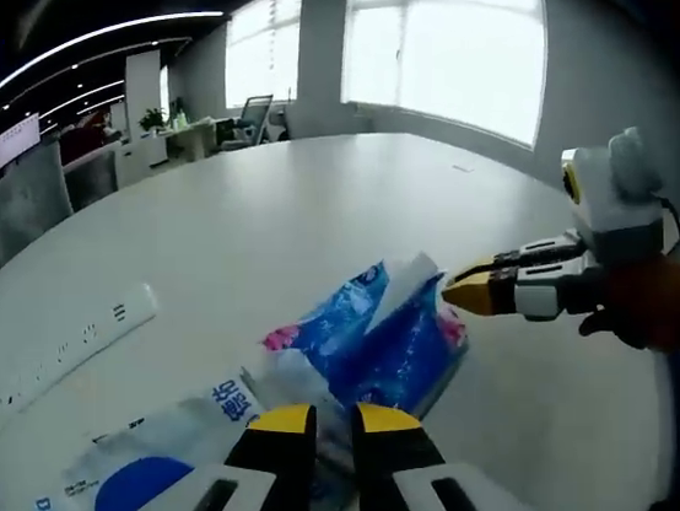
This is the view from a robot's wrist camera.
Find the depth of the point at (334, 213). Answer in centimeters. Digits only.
36.1
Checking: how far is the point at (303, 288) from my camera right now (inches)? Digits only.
9.4
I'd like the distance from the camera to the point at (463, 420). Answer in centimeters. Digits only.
13.2
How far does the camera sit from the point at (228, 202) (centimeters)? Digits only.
40.7
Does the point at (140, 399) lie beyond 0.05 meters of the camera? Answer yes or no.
Yes.
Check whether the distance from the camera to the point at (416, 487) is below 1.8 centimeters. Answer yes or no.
No.
